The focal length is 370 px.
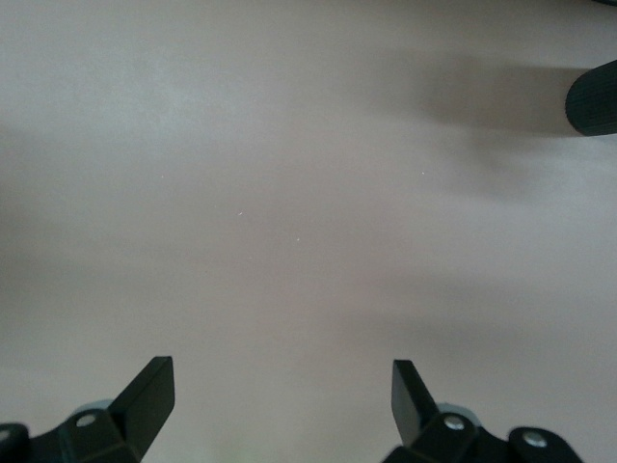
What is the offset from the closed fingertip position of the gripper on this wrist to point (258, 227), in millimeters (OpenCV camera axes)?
(-70, -69, 415)

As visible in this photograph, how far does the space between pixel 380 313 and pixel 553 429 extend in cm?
36.0

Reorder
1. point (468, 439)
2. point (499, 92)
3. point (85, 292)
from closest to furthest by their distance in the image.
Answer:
point (468, 439)
point (499, 92)
point (85, 292)

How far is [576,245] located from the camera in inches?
22.64

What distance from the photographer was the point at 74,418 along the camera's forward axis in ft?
0.346

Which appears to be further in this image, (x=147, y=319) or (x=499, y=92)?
(x=147, y=319)

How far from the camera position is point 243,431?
63.5 cm

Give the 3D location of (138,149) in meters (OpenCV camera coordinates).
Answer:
(-0.261, -0.126, 0.562)

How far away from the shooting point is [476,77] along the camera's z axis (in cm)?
53.9

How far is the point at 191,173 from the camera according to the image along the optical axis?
567 millimetres

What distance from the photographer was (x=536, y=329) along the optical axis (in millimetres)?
596

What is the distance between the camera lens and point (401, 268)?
58.5 centimetres

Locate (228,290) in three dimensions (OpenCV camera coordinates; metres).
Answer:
(-0.132, 0.092, 0.596)

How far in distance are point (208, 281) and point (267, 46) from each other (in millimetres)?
364

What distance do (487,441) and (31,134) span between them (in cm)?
69.1

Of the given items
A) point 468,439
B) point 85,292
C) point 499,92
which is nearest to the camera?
point 468,439

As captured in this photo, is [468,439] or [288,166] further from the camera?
[288,166]

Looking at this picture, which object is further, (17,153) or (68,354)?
(68,354)

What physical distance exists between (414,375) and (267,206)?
46.2 cm

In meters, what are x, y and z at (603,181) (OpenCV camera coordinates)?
(0.442, -0.078, 0.560)

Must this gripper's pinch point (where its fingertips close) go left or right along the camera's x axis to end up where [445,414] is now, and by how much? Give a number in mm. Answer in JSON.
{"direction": "right", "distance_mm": 51}

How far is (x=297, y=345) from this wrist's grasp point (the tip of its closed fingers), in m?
0.462

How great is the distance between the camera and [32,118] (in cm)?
55.7

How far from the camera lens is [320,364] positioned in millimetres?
613

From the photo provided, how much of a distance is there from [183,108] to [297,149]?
180 mm

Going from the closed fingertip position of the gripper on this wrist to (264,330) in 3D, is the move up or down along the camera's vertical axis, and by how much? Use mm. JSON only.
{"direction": "down", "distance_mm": 98}

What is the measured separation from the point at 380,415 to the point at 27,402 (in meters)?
0.601
